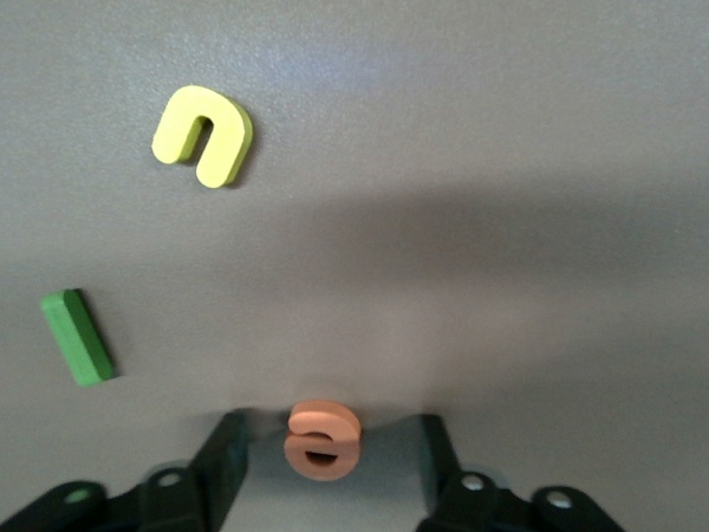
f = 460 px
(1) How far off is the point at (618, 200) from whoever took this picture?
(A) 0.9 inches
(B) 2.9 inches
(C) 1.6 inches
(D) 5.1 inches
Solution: (D)
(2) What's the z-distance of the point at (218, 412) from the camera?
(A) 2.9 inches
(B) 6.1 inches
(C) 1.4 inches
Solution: (B)
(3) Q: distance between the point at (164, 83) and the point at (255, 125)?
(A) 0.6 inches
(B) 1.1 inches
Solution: (B)
